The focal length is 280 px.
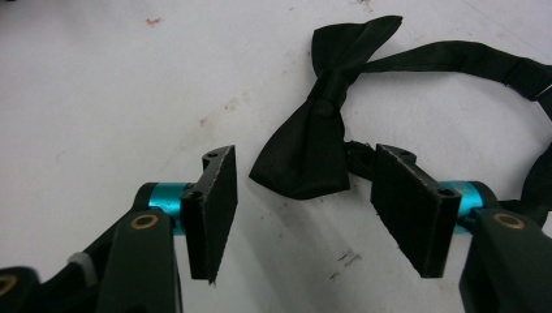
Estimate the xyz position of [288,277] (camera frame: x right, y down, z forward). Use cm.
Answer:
(0.5, 5.1, 12.0)

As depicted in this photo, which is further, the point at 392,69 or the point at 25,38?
the point at 25,38

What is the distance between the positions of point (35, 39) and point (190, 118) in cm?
14.9

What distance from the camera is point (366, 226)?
12.2 cm

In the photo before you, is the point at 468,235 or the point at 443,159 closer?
the point at 468,235

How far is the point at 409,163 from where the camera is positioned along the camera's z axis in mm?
82

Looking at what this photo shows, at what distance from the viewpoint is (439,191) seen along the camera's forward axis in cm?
6.9

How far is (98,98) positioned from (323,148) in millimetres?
143

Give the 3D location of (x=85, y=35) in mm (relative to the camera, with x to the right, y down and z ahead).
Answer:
(-133, -84, 196)

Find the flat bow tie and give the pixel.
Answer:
(319, 124)

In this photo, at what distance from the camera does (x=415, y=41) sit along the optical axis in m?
0.151

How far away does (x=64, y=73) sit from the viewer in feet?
0.609

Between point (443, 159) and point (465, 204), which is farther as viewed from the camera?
point (443, 159)

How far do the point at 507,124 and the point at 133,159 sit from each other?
0.186 m

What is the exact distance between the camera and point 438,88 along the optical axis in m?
0.140

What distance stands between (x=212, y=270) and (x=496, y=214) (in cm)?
7.0

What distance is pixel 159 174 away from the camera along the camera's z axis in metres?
0.147

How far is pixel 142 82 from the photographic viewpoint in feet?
0.563
